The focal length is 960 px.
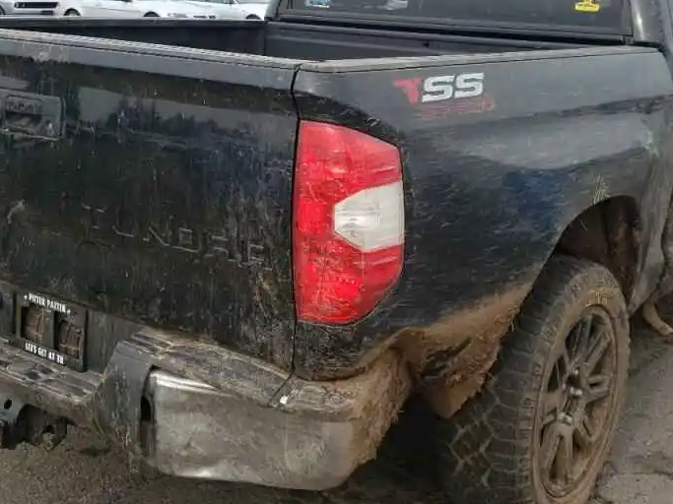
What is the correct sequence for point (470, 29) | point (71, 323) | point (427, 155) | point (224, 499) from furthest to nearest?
point (470, 29)
point (224, 499)
point (71, 323)
point (427, 155)

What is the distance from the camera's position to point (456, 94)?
7.79ft

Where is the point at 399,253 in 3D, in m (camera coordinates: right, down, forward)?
(0.15, 0.00, 2.27)

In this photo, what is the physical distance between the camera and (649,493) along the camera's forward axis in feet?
11.0

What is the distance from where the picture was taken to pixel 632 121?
3.08 meters

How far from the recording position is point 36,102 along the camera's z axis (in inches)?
103

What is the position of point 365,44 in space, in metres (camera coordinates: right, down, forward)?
(0.12, -0.89, 4.09)

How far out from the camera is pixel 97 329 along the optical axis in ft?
8.74

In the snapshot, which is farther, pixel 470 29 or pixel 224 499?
pixel 470 29

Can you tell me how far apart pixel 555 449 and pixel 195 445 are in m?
1.23

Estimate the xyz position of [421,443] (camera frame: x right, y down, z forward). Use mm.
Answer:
(318, 712, 3638)

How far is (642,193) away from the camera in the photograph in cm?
318

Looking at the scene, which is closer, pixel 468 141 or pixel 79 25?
pixel 468 141

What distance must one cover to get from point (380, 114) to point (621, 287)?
1.60 m

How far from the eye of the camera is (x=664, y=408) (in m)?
4.03

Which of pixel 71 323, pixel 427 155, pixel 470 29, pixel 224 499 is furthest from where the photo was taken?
pixel 470 29

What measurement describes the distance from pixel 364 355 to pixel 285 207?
41 cm

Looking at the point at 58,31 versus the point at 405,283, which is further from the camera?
the point at 58,31

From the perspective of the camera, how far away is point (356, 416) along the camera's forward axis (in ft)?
7.52

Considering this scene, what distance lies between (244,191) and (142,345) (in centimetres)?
51

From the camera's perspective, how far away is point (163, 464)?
7.84 feet

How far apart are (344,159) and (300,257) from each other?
0.25 metres

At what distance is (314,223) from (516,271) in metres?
0.70
